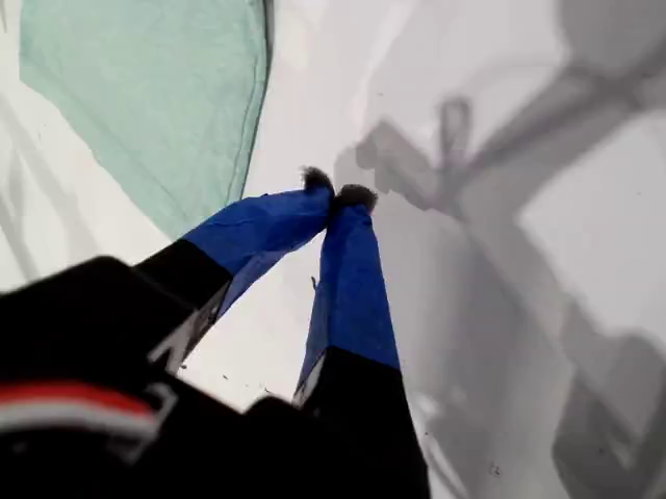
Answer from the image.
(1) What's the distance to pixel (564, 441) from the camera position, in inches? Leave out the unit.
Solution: 6.6
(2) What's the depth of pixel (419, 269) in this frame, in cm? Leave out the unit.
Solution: 18.5
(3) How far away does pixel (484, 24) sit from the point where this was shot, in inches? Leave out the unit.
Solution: 5.7
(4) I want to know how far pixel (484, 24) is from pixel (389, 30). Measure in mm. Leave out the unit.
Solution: 32
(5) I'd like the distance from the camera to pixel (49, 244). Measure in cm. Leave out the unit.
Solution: 41.5
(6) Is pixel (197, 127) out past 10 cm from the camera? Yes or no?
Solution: yes
